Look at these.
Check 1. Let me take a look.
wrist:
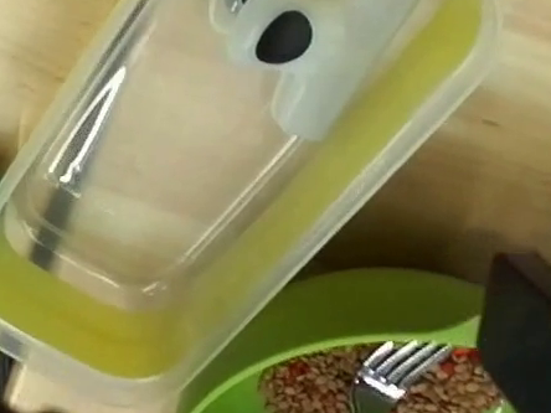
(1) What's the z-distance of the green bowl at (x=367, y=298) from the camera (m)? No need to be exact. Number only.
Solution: 0.38
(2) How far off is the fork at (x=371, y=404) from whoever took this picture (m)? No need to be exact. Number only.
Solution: 0.47
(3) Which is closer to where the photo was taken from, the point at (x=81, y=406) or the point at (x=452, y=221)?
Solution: point at (x=452, y=221)
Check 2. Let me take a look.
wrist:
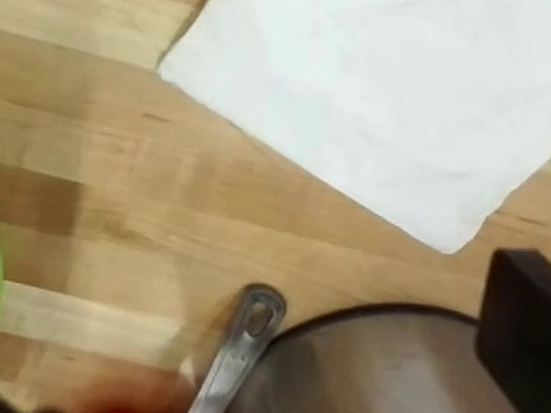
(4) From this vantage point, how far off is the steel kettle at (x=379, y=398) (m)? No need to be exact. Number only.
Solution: 0.36
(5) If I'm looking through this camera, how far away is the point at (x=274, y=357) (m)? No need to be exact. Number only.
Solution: 0.39
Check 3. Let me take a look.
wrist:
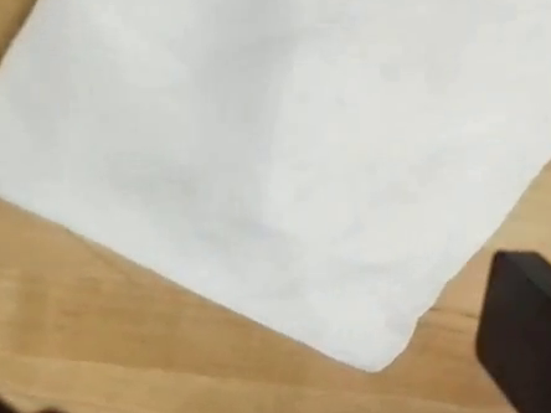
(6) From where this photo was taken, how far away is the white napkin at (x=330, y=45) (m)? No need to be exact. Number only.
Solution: 0.23
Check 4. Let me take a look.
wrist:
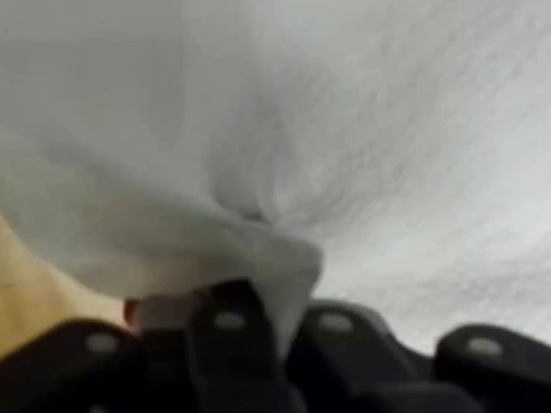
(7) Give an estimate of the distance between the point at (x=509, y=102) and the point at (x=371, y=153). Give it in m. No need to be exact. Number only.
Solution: 0.02
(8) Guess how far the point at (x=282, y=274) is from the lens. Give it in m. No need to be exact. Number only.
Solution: 0.15
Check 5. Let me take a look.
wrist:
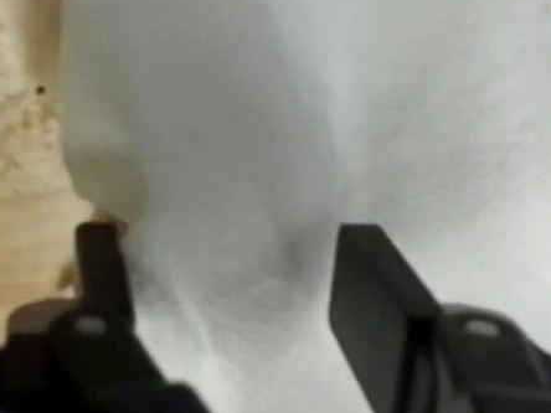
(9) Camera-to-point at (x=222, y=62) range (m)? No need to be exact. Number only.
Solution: 0.16
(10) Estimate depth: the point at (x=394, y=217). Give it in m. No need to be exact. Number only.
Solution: 0.18
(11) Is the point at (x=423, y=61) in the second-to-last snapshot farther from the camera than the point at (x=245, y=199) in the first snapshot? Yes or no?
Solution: no
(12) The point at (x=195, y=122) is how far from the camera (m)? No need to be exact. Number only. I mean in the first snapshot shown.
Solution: 0.41
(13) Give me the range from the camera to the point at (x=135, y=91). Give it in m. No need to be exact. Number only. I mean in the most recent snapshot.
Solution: 0.16
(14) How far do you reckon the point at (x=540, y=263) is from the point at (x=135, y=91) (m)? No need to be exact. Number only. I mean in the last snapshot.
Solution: 0.09
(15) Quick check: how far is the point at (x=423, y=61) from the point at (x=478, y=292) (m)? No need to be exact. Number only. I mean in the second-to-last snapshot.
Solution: 0.04
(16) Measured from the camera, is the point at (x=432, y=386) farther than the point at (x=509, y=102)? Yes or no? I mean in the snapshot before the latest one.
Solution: no
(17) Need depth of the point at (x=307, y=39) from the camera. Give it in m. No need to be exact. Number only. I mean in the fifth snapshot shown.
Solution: 0.16
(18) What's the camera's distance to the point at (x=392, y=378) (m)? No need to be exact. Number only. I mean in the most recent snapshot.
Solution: 0.15
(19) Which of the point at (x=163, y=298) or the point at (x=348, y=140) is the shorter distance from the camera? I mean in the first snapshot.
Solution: point at (x=348, y=140)
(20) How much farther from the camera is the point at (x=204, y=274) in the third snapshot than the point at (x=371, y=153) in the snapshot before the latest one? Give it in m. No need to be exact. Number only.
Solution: 0.09
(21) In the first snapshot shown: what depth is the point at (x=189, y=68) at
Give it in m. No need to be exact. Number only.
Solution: 0.39
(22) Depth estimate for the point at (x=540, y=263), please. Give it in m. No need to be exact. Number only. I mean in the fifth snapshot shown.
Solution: 0.19
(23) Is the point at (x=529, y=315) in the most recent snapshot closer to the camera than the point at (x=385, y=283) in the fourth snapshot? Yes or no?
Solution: no
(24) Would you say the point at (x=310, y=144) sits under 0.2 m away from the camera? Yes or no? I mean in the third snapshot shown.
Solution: no
